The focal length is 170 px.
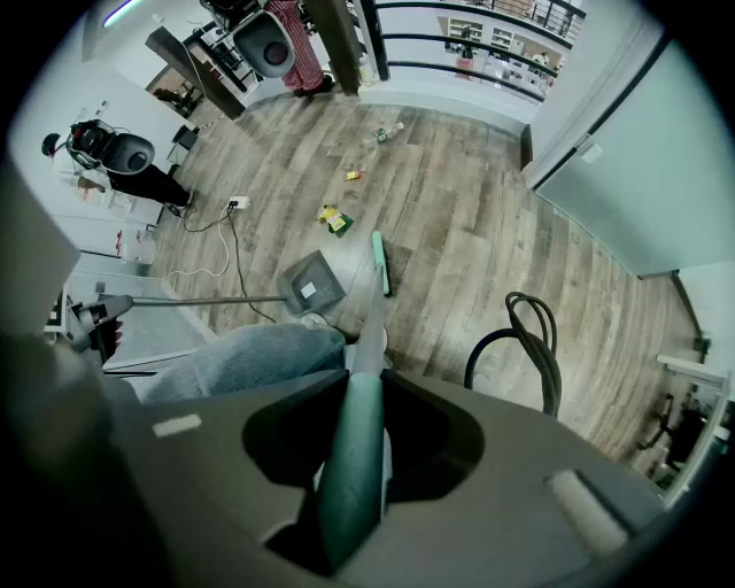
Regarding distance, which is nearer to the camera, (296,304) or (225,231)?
(296,304)

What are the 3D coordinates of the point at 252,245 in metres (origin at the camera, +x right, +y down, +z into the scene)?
(-0.655, -0.247, 0.858)

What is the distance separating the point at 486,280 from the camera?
2.012ft

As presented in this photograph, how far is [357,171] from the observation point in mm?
749

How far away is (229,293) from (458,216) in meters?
1.282

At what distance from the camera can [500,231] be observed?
0.608 m

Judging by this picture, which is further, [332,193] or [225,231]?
[225,231]

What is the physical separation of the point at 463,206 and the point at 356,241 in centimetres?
48.5

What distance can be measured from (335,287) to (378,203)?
412 millimetres

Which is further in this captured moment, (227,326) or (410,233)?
(227,326)

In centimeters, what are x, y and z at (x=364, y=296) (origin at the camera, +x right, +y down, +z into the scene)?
(-1.5, 3.2, 71.3)

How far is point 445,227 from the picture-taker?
657mm

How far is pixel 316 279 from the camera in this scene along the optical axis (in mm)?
741

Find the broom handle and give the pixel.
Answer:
[354,459]

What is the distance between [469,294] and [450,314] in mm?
107

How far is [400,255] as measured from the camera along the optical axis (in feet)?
2.264

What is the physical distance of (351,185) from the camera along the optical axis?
0.750 m

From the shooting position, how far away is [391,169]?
0.716 meters
